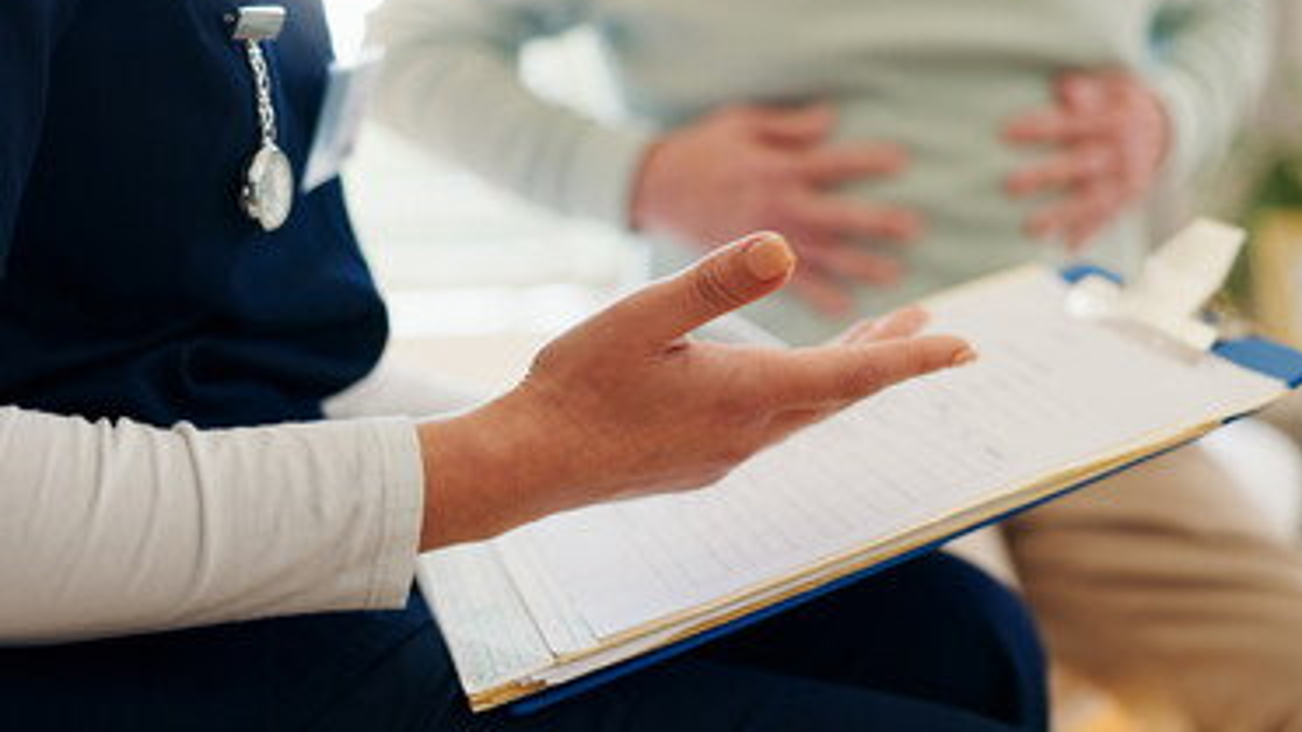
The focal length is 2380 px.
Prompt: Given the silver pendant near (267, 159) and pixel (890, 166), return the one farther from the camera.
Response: pixel (890, 166)

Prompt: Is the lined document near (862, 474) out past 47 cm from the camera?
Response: yes

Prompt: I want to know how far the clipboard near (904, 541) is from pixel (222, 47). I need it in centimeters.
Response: 27.4

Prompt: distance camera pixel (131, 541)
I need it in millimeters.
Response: 701

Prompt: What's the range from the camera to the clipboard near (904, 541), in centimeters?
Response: 77.6

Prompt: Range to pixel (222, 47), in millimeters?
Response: 777

